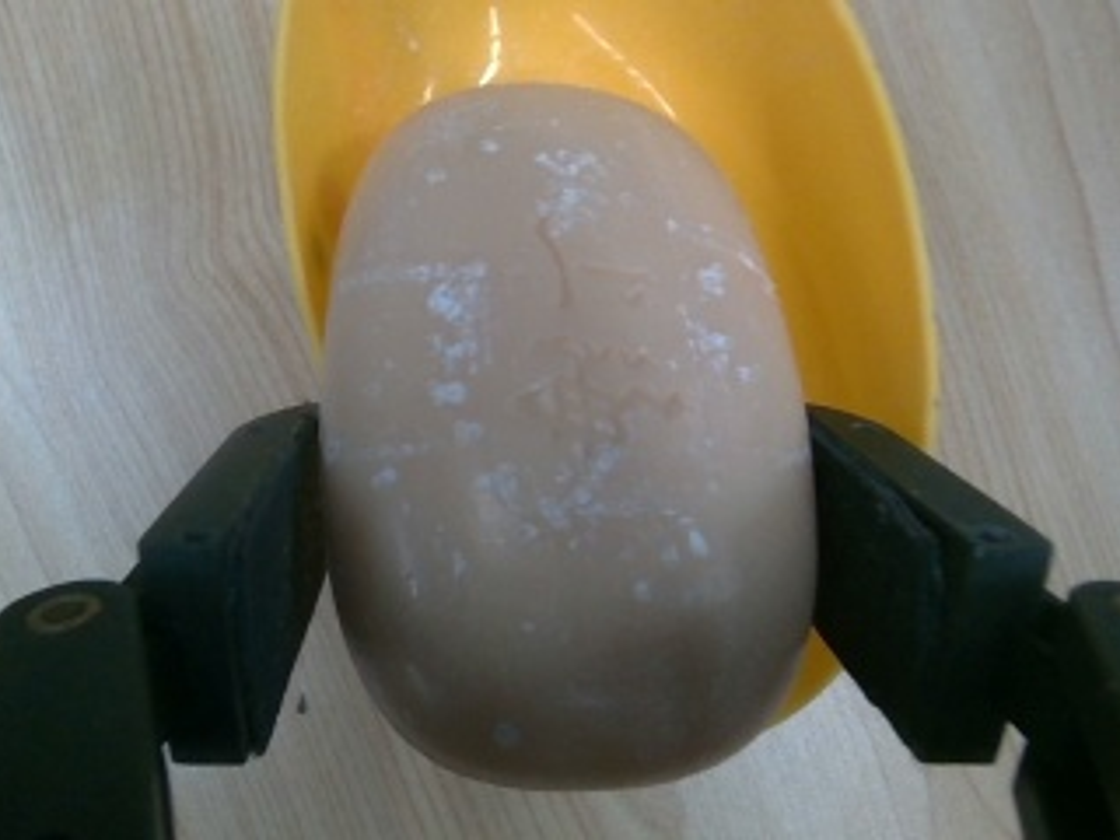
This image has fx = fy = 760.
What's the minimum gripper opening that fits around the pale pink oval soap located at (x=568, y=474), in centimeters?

5.1 cm.

